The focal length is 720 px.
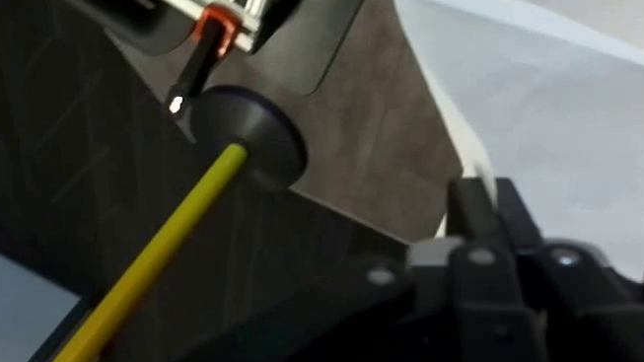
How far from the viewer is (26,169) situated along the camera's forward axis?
2836 millimetres

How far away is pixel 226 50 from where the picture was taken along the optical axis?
21.92 inches

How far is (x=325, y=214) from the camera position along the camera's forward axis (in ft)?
7.324

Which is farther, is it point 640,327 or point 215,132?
point 215,132

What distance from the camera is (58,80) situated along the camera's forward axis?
234.5cm

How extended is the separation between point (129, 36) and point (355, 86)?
1214 mm

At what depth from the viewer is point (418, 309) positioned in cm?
12.3

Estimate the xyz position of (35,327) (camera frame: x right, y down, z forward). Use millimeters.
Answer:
(-1190, 609, 3101)

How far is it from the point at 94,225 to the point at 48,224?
0.972 ft

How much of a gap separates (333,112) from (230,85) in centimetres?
31.2

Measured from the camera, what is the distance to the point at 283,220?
236.0 centimetres

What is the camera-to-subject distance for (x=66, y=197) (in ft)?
9.353

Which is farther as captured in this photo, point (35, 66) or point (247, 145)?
point (35, 66)

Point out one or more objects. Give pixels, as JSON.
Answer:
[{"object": "sheet", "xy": [626, 107]}]

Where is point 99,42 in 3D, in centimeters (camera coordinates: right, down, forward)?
(-65.1, -40.6, 212.7)

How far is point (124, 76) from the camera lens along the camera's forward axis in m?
2.176

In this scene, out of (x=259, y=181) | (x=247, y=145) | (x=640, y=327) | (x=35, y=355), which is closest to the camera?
(x=640, y=327)

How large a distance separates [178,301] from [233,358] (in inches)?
122.34
